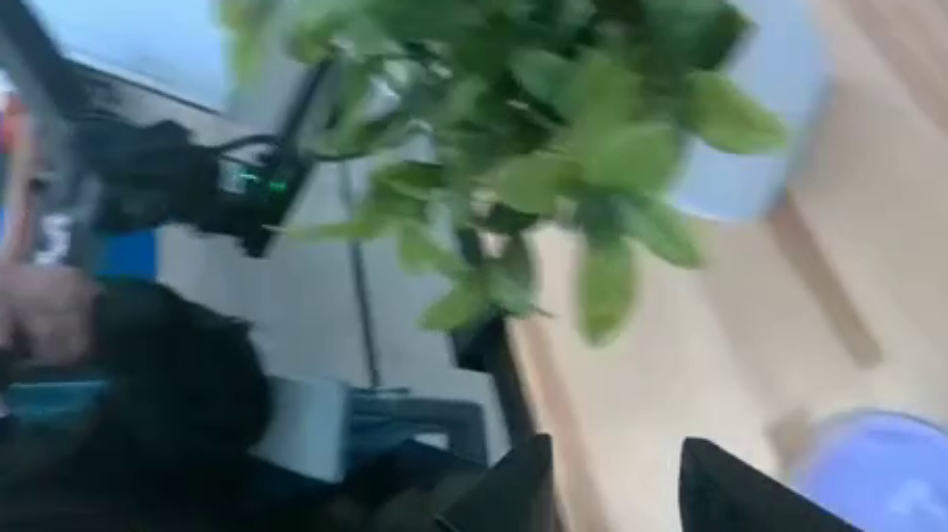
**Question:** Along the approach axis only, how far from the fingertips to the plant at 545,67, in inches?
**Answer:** 1.3 in

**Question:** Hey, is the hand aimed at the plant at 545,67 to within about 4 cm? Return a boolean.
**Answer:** false

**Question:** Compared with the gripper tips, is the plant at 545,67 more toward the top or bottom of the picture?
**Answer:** top

